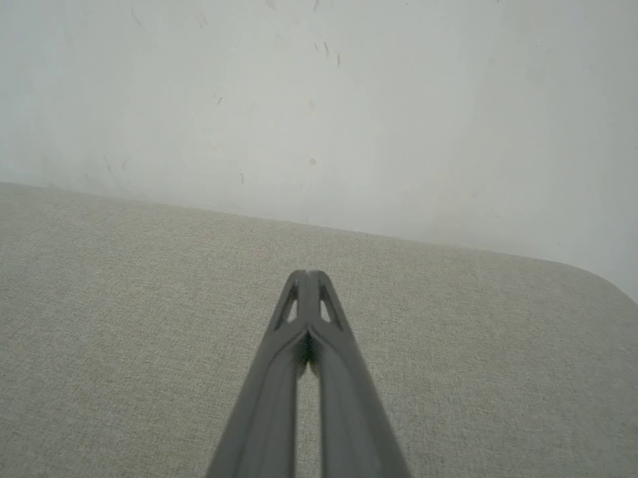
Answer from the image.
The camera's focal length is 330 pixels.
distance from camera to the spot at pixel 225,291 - 12.0 inches
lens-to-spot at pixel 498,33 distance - 15.9 inches
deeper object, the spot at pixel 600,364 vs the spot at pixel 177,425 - the spot at pixel 600,364
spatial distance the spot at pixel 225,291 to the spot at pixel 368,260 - 6.5 inches
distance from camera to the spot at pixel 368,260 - 15.1 inches
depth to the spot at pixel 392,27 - 16.4 inches
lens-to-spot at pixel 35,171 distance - 25.2 inches
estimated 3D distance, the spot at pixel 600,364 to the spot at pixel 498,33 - 15.2 inches
